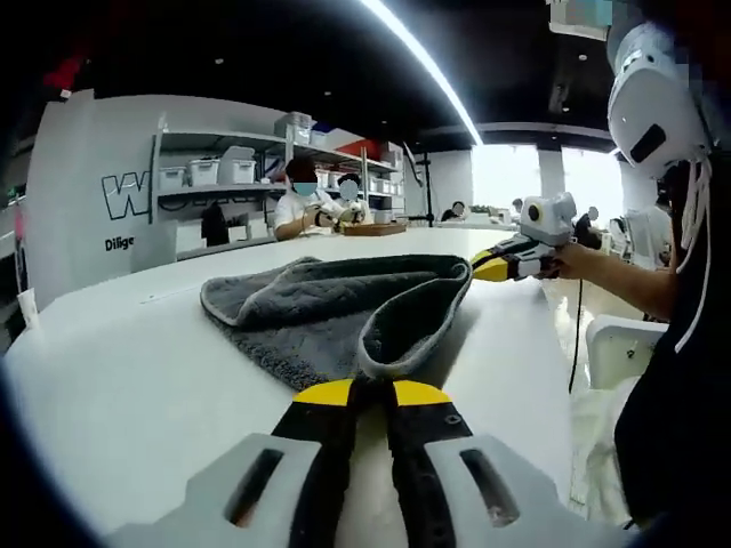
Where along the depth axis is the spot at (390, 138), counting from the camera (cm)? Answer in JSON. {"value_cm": 517.5}
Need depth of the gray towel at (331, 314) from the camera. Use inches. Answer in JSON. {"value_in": 9.7}
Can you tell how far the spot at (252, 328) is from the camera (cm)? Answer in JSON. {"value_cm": 21.9}
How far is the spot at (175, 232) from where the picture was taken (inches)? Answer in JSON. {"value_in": 58.2}
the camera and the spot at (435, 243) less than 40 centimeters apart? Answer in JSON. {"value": false}
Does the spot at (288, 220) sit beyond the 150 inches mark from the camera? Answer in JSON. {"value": false}
